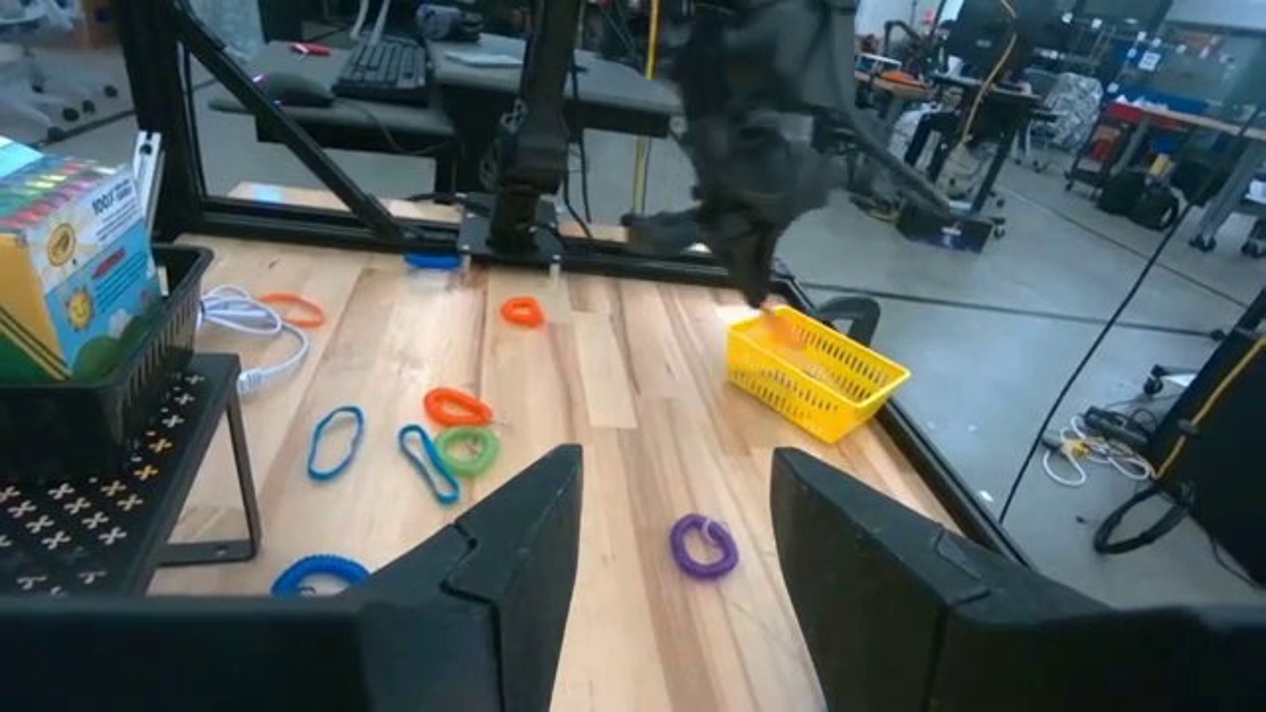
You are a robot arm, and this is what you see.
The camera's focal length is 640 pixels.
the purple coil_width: 50 mm.
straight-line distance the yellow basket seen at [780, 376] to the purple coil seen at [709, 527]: 187 mm.
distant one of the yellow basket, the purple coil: The yellow basket.
